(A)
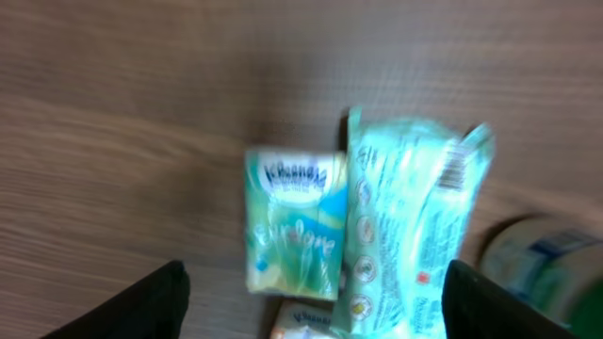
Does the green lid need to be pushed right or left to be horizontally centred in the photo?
left
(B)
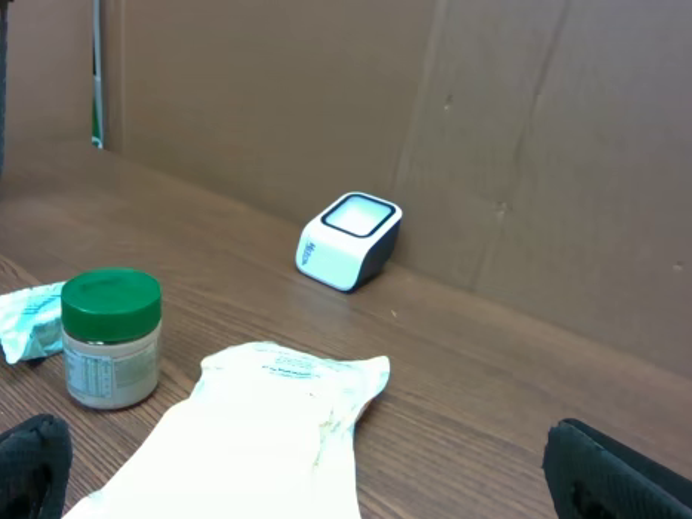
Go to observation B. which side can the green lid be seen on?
left
